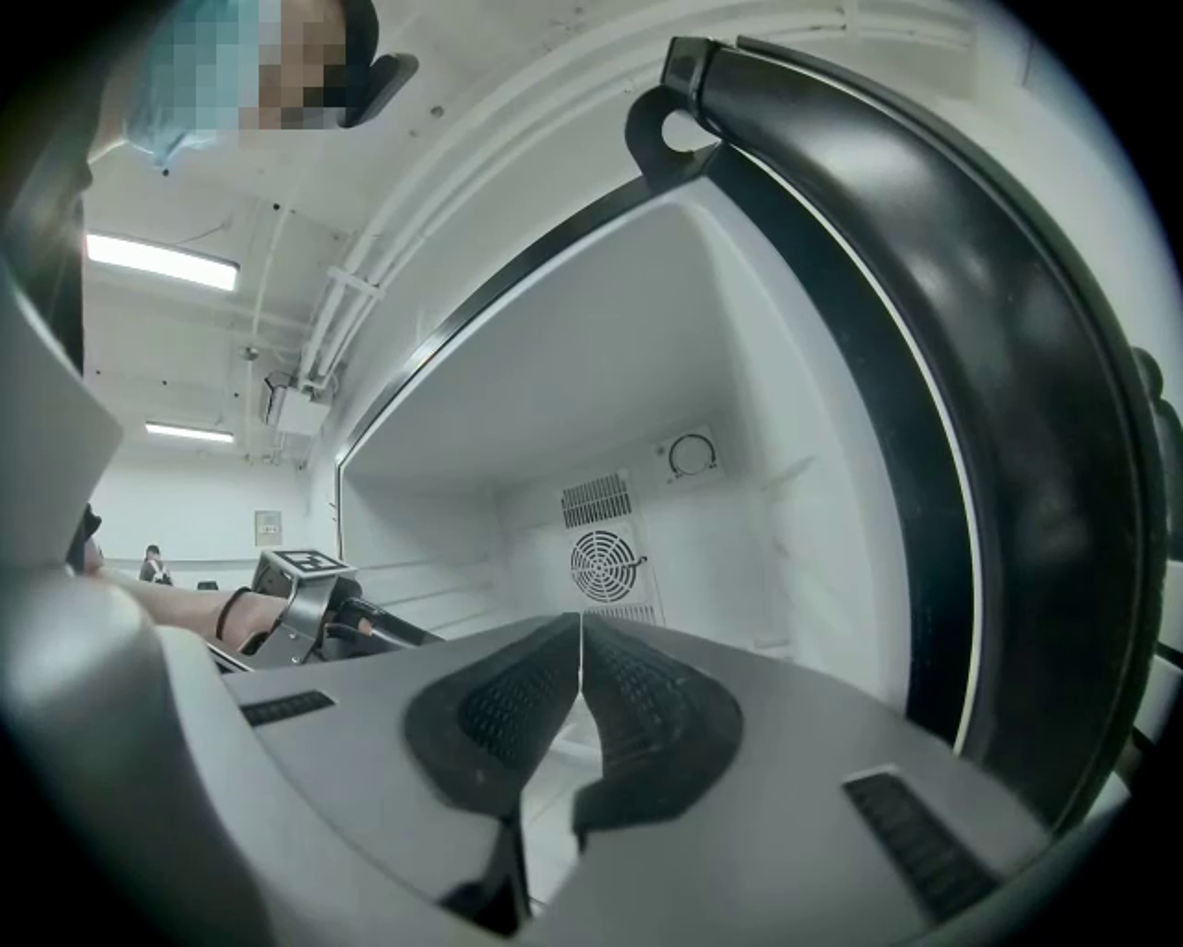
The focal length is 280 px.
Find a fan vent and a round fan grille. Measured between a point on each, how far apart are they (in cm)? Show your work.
Fan vent: pixel (597, 502), depth: about 31.5 cm
Round fan grille: pixel (605, 563), depth: about 29.4 cm
Offset in the image plane: about 6.5 cm
Depth offset = 31.5 - 29.4 = 2.1 cm
Distance = sqrt(offset in the image plane^2 + depth offset^2) = sqrt(6.5^2 + 2.1^2) = 6.8 cm
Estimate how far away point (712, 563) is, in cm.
24.5
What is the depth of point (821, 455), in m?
0.061
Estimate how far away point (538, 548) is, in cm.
35.5
